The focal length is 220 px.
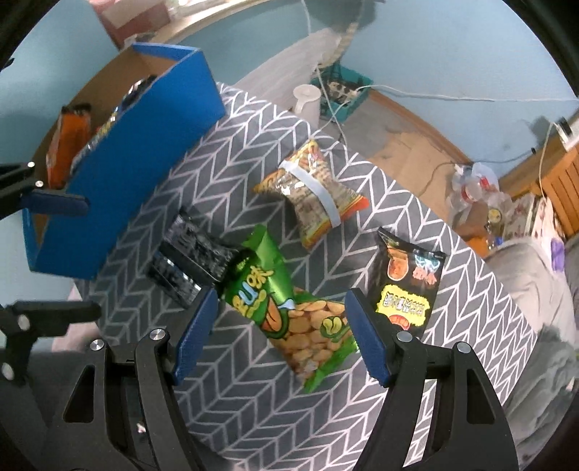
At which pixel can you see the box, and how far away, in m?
(119, 163), 0.175 m

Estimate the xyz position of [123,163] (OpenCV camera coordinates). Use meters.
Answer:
(-0.162, -0.072, 0.180)

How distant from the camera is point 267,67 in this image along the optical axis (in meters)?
0.690

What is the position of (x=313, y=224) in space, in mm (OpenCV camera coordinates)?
(28, -8, 186)

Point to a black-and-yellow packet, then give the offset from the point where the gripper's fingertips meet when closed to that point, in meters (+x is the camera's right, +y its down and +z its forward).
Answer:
(409, 283), offset (0.113, 0.007, 0.041)

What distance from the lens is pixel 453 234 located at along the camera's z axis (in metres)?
0.203

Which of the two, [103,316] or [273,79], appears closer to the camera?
[103,316]

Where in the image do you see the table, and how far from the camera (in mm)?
[253,416], 175 mm

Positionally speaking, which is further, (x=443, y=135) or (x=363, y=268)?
(x=443, y=135)

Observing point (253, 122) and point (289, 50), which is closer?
point (253, 122)

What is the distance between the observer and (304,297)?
0.157 m

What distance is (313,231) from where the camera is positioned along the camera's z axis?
0.620ft

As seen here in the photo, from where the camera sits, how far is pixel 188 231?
0.198 meters

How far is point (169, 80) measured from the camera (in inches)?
6.29

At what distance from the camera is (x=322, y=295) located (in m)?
0.204

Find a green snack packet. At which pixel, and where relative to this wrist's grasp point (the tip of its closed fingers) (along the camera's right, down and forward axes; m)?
[285, 311], offset (0.003, 0.018, 0.020)

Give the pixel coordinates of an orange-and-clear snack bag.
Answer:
[311,195]

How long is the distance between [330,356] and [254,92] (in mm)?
908

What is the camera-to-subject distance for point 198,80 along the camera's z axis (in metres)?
0.189

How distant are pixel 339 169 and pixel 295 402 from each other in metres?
0.252

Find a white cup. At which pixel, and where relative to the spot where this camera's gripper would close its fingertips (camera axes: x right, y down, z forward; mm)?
[306, 99], offset (107, -597, 678)

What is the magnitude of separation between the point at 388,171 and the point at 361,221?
0.927m

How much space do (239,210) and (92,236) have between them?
18.3 centimetres
